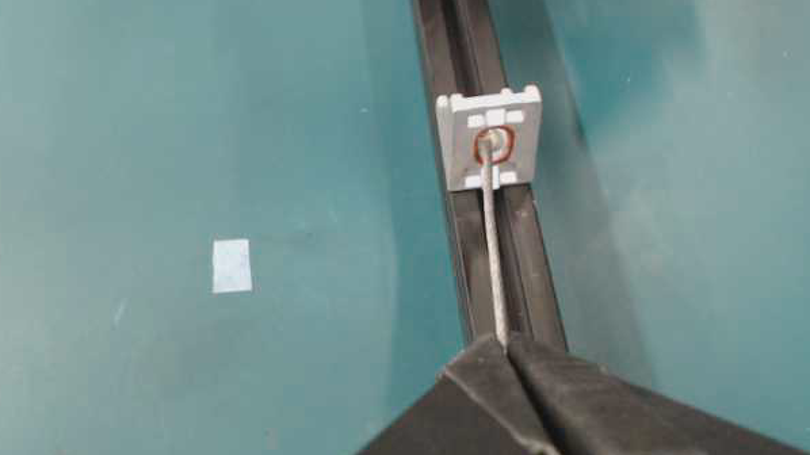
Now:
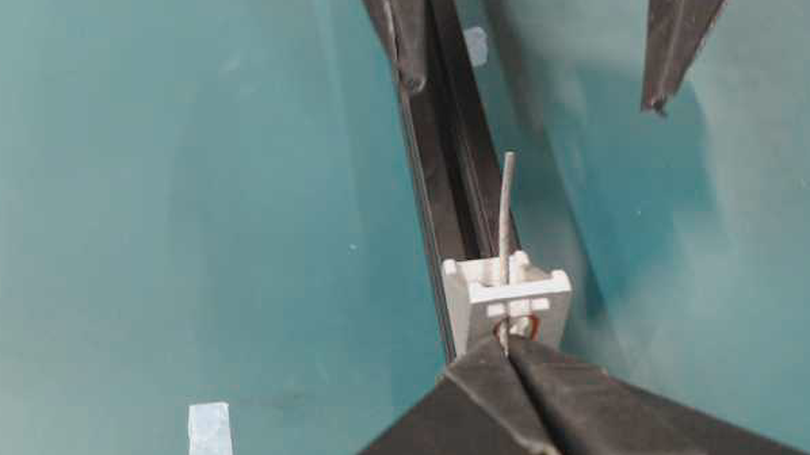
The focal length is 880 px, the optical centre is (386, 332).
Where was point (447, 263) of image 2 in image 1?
[440, 99]
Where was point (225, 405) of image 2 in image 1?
[245, 242]
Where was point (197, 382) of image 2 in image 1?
[220, 222]
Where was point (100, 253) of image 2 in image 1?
[134, 114]
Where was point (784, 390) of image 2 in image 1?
[755, 228]
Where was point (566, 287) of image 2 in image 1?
[537, 98]
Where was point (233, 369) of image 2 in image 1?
[253, 211]
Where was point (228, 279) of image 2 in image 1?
[249, 135]
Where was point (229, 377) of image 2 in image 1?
[249, 218]
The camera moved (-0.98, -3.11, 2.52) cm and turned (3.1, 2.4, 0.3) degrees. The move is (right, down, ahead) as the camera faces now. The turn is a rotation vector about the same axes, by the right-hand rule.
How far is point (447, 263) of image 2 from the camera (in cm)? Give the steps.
In image 1: (440, 99)
Lens distortion: small
With the camera's turn undone = (440, 99) rotated by (-3.1, -2.4, -0.3) degrees = (402, 149)
Disparity in y = 149 - 263 = -114 px
Pixels from centre = 149 - 332 = -183 px
Depth = (focal length · move down - pixels from centre · move ahead) / disparity = (880 · (-3.11) - (-183) · 2.52) / (-114) = (-2736.8 - (-461.16)) / (-114) = -2275.64 / (-114) = 20.0 cm
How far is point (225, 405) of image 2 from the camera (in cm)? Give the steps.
In image 1: (245, 242)
Lens distortion: small
With the camera's turn undone = (245, 242) rotated by (-3.1, -2.4, -0.3) degrees = (207, 290)
Disparity in y = 290 - 405 = -115 px
Pixels from centre = 290 - 332 = -42 px
Depth = (focal length · move down - pixels from centre · move ahead) / disparity = (880 · (-3.11) - (-42) · 2.52) / (-115) = (-2736.8 - (-105.84)) / (-115) = -2630.96 / (-115) = 22.9 cm
